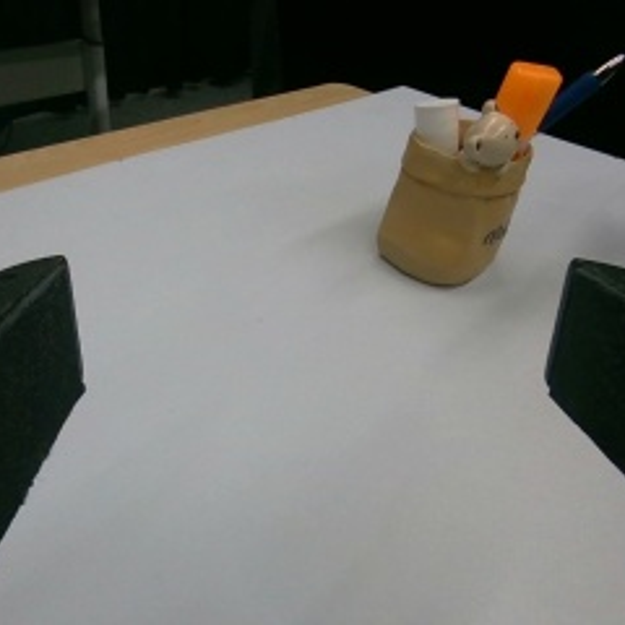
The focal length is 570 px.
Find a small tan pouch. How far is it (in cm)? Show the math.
Location: (451, 201)
Opposite edges: (395, 187), (506, 225)
Size in the image = √((506 − 395)² + (225 − 187)²) = 117 px
Actual size ≈ 6.8 cm
Depth = focal length × actual size / size in the image = 570 × 6.8 / 117 = 33.1 cm
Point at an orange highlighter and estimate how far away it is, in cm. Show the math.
Location: (532, 82)
Opposite edges: (502, 87), (545, 110)
Size in the image = √((545 − 502)² + (110 − 87)²) = 49 px
Actual size ≈ 2.6 cm
Depth = focal length × actual size / size in the image = 570 × 2.6 / 49 = 30.2 cm
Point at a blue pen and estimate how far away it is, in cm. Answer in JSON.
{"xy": [584, 84], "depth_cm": 31.3}
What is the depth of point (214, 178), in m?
0.436
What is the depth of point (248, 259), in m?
0.352
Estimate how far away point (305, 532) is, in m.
0.209
